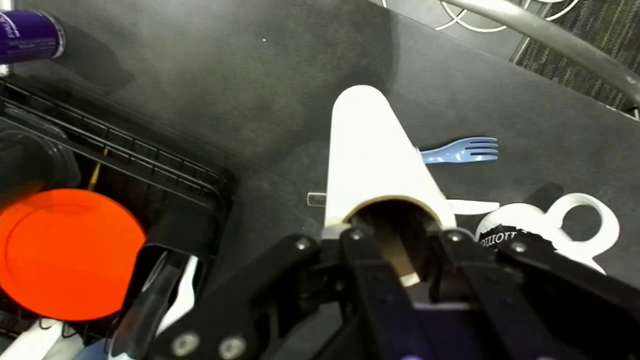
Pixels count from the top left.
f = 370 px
Q: I want to know how far the spot at (621,177) is from the camera.
A: 0.392 meters
Q: How far off is the spot at (160,38) from the spot at (480,198)?
A: 0.386 meters
Q: Does the spot at (160,38) sit beyond the 0.5 meters mark from the camera? Yes or no?
A: no
Q: How far off is the spot at (28,284) from whoever took this picture?
A: 0.404 meters
Q: does the spot at (480,198) sit closer to the lens than the spot at (511,309) does
Yes or no?
A: no
Q: depth of the spot at (176,328)
A: 0.083 meters
Q: Quick one: depth of the spot at (322,44)?
A: 0.366 meters
Q: How far would I have to move to get from the spot at (322,44) to the spot at (621,177) in a straight line?
A: 0.347 meters
